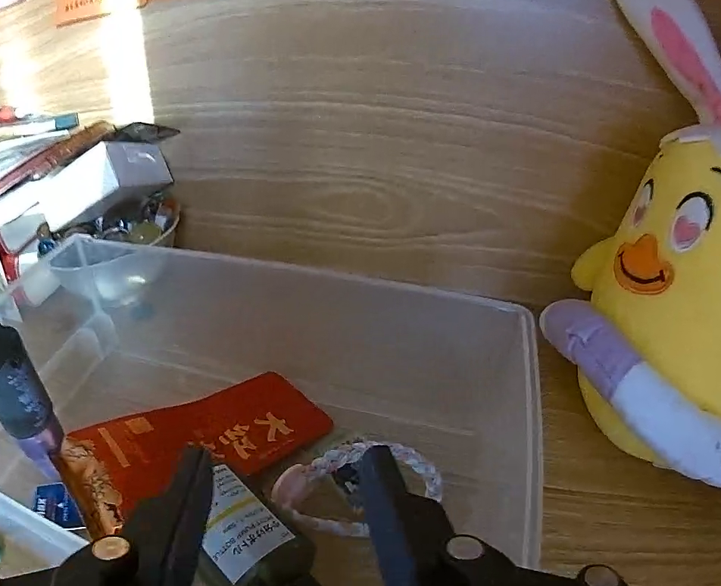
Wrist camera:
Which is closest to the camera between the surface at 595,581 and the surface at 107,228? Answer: The surface at 595,581.
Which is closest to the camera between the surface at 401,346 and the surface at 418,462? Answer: The surface at 418,462.
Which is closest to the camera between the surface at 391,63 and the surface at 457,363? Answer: The surface at 457,363.
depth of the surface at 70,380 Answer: ~24.0 centimetres.
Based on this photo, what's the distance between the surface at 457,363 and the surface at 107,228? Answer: ~24.3 centimetres.
